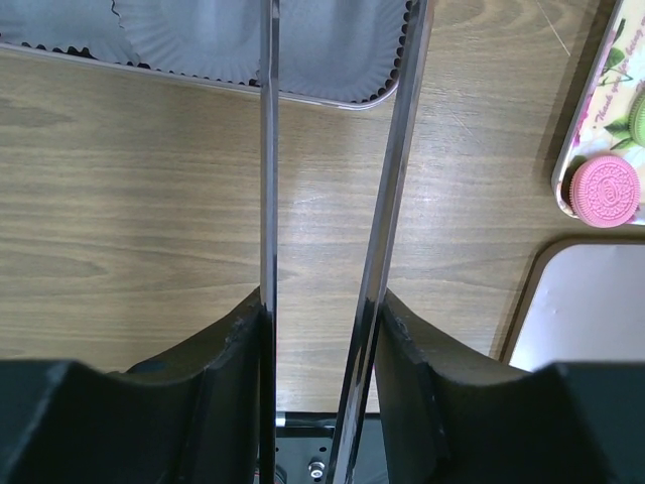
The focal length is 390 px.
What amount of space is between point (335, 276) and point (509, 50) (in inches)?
6.71

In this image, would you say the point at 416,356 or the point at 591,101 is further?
the point at 591,101

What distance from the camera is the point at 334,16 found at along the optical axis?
19.9cm

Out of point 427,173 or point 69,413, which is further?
point 427,173

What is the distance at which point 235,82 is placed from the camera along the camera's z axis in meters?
0.18

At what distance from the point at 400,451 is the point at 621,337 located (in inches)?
12.53

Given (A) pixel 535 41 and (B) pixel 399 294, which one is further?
(B) pixel 399 294

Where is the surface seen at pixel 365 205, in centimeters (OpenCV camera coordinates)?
(2.5, -2.5, 25.0)

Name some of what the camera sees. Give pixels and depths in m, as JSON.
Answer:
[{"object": "pink cookie", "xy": [605, 189], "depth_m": 0.242}]

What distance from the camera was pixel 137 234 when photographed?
243 millimetres

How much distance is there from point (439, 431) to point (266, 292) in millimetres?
83

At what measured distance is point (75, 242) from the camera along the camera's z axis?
0.792ft

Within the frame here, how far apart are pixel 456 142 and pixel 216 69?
0.14m

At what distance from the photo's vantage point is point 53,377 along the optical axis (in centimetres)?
3.5

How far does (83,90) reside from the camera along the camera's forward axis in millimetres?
206

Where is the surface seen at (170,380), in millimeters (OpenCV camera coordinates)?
(-23, 20, 58)

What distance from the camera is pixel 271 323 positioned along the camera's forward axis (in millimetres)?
131

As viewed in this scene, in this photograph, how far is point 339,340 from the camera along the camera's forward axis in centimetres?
29.5
